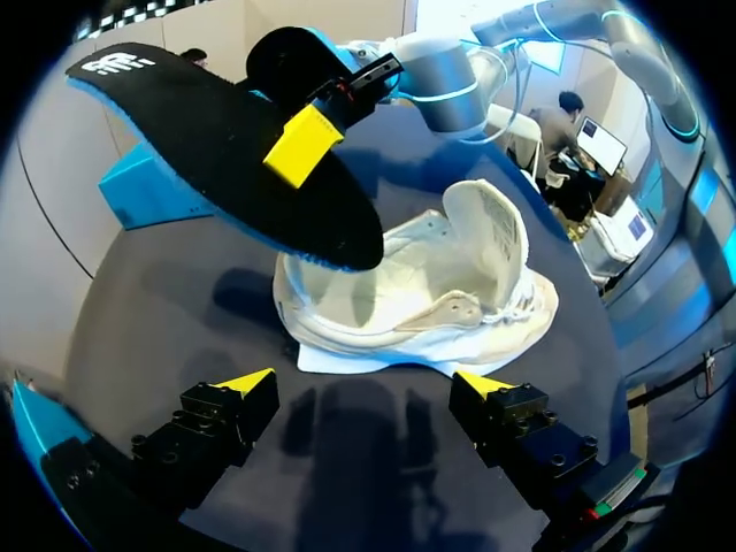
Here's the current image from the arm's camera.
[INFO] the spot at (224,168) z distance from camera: 7.2 cm
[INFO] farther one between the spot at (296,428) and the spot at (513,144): The spot at (513,144)
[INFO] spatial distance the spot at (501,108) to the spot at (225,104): 160.4 cm
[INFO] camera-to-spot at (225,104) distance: 7.5 cm
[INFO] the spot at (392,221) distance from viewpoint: 33.9 cm
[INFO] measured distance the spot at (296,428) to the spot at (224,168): 20.7 cm
